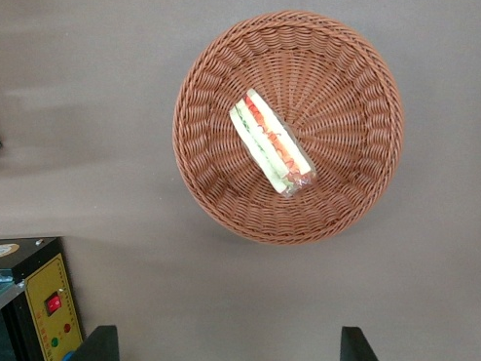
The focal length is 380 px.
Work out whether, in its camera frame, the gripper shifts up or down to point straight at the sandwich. up
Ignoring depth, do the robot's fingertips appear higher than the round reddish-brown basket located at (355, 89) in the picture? no
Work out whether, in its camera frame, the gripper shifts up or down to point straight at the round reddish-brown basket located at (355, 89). up
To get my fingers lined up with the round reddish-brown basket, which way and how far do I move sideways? right by 0.139 m
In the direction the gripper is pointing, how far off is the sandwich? approximately 0.286 m
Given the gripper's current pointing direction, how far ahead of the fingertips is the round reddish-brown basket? approximately 0.362 m
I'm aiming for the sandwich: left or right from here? right
